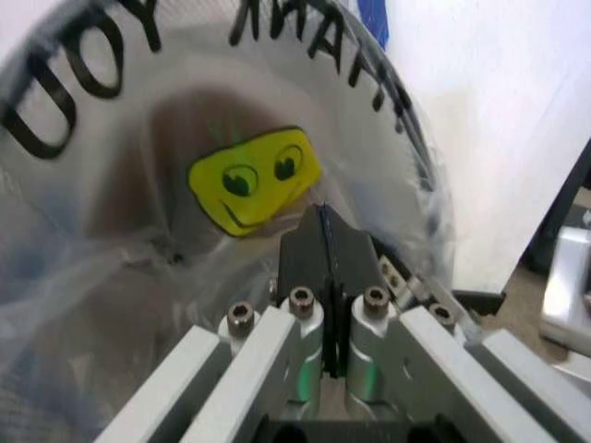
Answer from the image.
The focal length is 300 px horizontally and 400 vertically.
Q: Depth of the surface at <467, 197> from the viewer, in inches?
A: 23 inches
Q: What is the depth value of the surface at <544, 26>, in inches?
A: 18 inches
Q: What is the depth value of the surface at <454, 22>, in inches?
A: 18 inches
